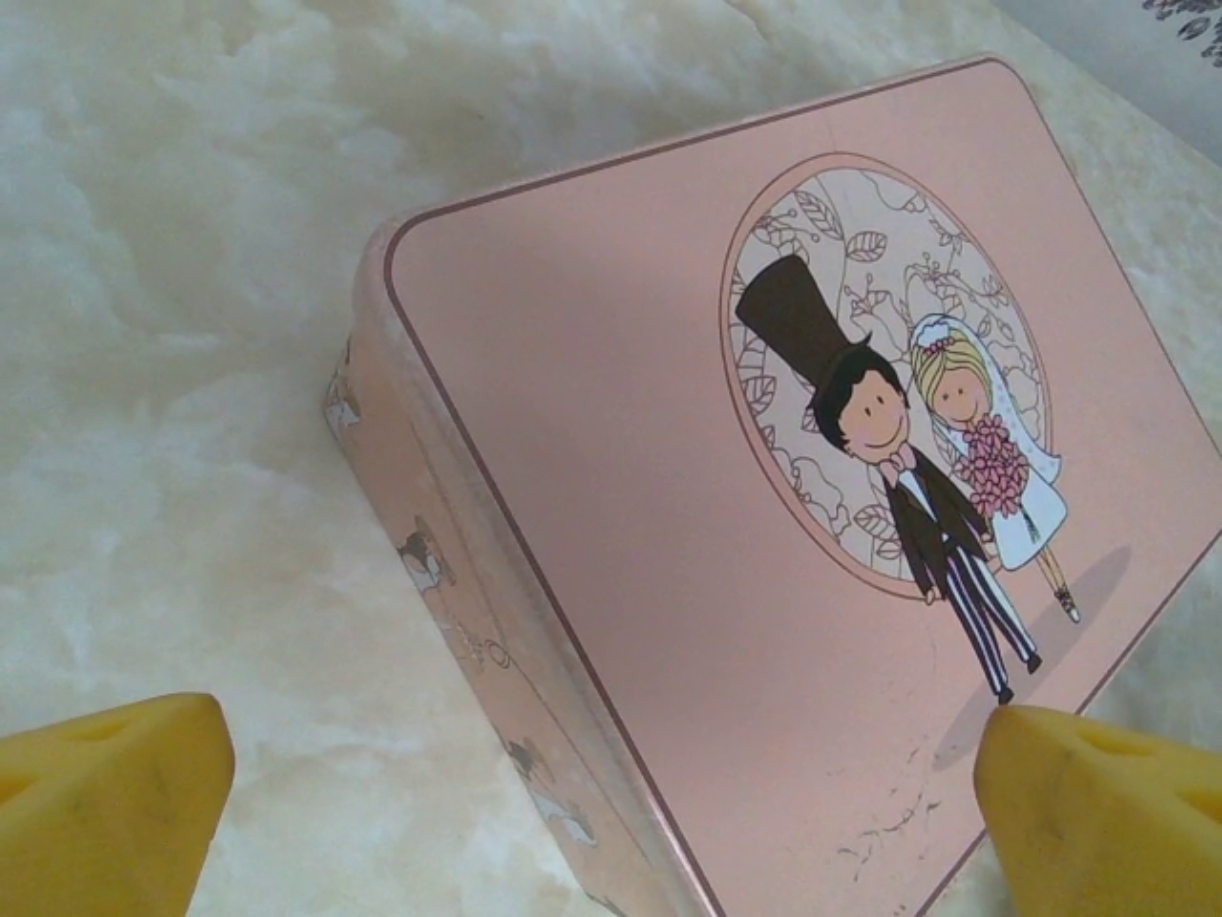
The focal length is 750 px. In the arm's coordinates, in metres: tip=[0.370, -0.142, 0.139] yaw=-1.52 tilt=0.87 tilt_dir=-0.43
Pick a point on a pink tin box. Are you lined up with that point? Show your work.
Pink tin box: pixel (778, 447)
Going straight down, the gripper lands at: (377, 710)
Offset right in the image ≈ 0.063 m
Offset up in the image ≈ 0.058 m
Image right, in the arm's axes = (cos(yaw), sin(yaw)) = (cos(-1.52), sin(-1.52)) = (0.051, -0.999)
Image up, in the arm's axes = (-sin(yaw), cos(yaw)) = (0.999, 0.051)
Move = offset right · image right + offset up · image up = 0.063 · (0.051, -0.999) + 0.058 · (0.999, 0.051) = (0.061, -0.060) m
Target = tip + move = (0.370, -0.142) + (0.061, -0.060) = (0.431, -0.202) m
Length of the move = √(0.061² + (-0.060)²) = 0.086 m
Lined up (within 0.02 m)? 0.086 ≥ 0.02, so no
